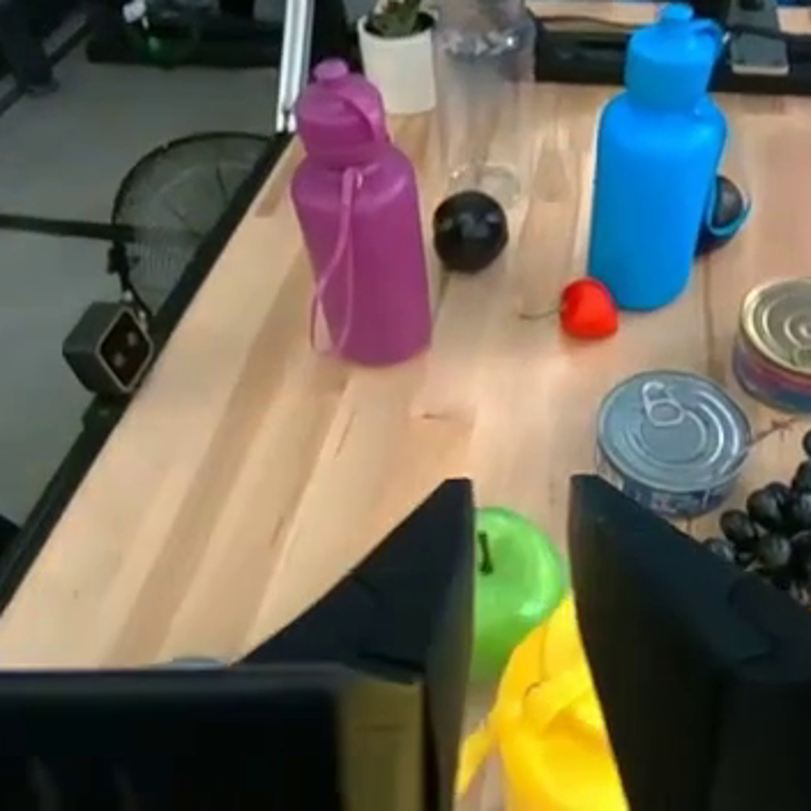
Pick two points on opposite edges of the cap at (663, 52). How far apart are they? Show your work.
Actual size ≈ 4.8 cm
Opposite edges: (629, 40), (712, 69)
Apparent size = √((712 − 629)² + (69 − 40)²) = 88 px
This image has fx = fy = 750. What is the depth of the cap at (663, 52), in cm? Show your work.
Depth = focal length × actual size ÷ apparent size = 750 × 4.8 ÷ 88 = 40.9 cm
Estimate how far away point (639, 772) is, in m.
0.079
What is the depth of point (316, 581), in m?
0.412
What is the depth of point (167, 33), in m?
0.819
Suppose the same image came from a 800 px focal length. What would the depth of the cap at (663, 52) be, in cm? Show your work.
Depth = focal length × actual size ÷ apparent size = 800 × 4.8 ÷ 88 = 43.6 cm
